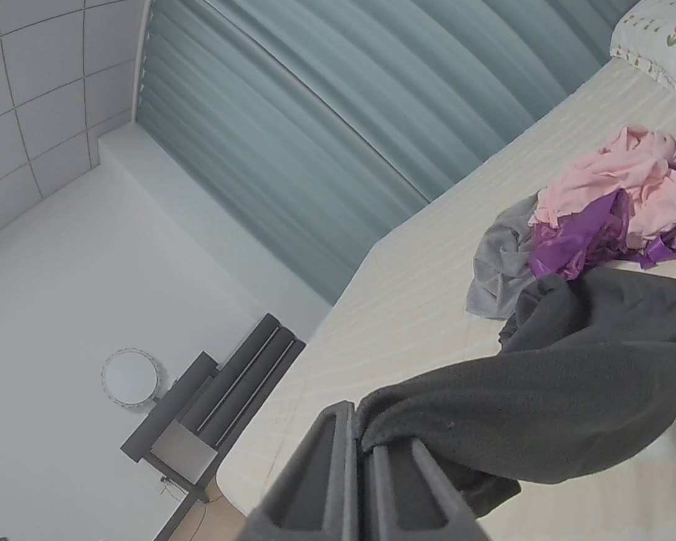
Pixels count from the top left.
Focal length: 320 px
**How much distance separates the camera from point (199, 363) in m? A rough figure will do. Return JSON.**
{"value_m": 2.5}

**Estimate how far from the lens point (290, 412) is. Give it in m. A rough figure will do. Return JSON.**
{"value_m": 1.0}

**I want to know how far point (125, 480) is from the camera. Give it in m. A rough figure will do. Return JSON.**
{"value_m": 2.1}

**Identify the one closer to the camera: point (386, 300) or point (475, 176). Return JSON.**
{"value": "point (386, 300)"}

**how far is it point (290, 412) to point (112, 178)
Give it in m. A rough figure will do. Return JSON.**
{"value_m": 3.2}

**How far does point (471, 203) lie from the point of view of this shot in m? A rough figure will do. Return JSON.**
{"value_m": 1.0}

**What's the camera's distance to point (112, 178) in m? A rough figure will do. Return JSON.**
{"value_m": 2.8}

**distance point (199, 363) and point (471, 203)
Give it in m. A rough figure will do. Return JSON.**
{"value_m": 2.3}

